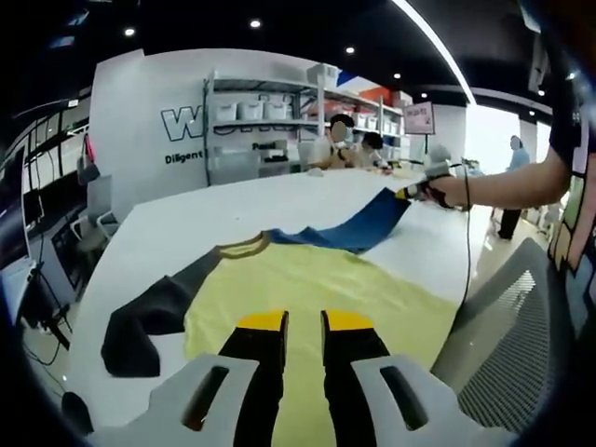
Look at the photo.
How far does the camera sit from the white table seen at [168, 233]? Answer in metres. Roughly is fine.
0.5 m.

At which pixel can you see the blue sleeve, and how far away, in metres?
[363, 226], 0.5 m

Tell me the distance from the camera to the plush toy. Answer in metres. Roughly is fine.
Not in this picture.

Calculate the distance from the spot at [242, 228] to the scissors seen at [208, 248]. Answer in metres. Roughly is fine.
No scissors visible.

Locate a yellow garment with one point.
[317, 289]

